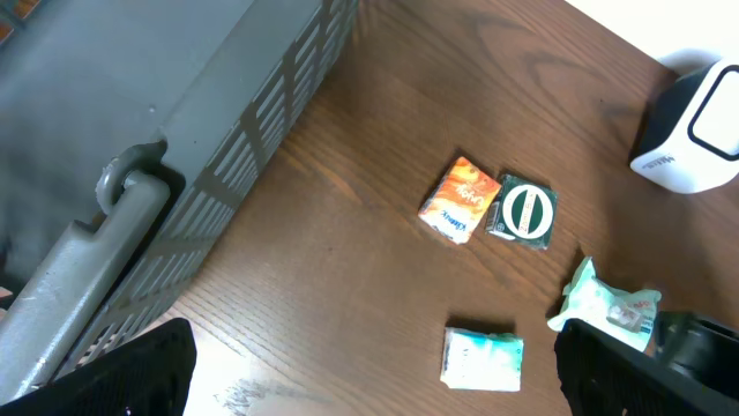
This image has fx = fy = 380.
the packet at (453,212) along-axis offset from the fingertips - 25.8 centimeters.
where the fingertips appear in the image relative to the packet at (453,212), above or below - Below.
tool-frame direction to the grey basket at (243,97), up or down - Up.
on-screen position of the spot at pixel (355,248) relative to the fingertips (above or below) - Above.
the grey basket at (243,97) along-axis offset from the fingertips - 4.2 centimeters.
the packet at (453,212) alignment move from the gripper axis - Right 7.9 centimeters; down 9.2 centimeters.
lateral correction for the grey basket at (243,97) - Left.
